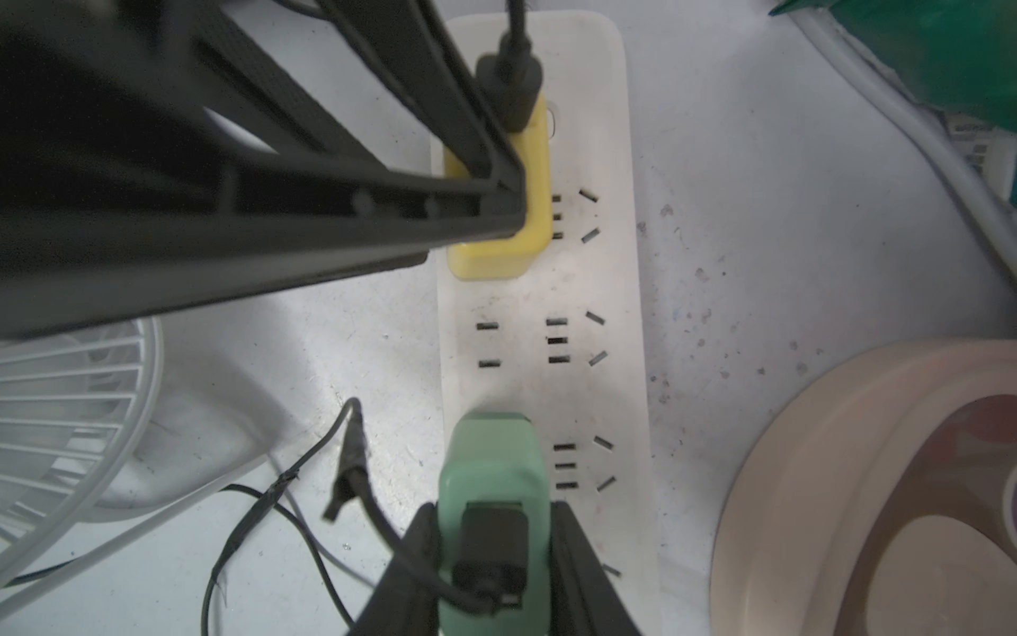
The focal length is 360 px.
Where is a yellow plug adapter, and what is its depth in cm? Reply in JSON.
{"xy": [503, 257], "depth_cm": 9.9}
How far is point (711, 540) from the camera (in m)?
0.16
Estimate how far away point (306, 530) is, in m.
0.16
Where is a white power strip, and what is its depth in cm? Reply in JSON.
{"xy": [542, 336], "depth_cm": 13.6}
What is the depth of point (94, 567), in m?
0.15
